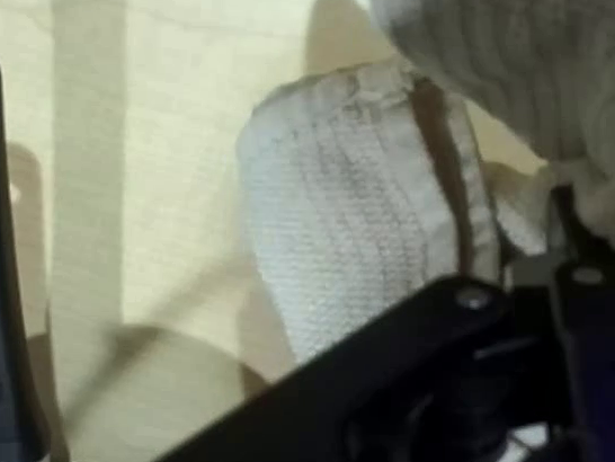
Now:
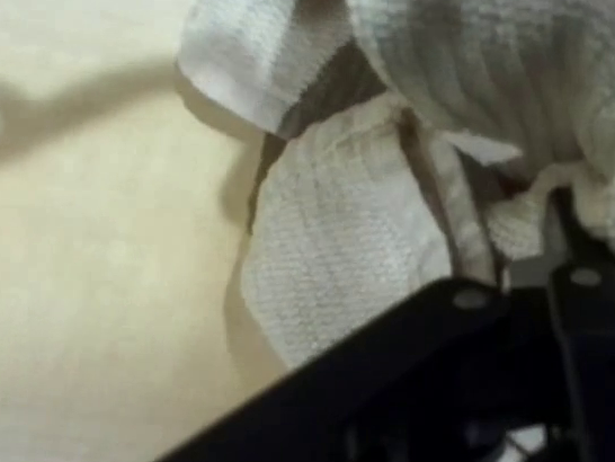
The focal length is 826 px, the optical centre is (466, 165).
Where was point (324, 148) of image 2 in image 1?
moved
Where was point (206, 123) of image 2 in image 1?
hidden
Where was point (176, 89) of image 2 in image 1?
out of view
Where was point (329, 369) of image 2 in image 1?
on the gripper
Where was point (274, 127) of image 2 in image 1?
hidden
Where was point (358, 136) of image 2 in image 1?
moved
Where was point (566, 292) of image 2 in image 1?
on the gripper
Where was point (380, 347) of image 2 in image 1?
on the gripper
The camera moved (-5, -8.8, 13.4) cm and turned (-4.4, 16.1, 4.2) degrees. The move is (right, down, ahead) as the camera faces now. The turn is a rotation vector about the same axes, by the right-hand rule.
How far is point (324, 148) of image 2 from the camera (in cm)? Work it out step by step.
In image 1: it moved, so can't triangulate
Depth ~ 18.6 cm
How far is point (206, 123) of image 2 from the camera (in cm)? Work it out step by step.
In image 1: hidden, so can't triangulate
Depth ~ 24.0 cm
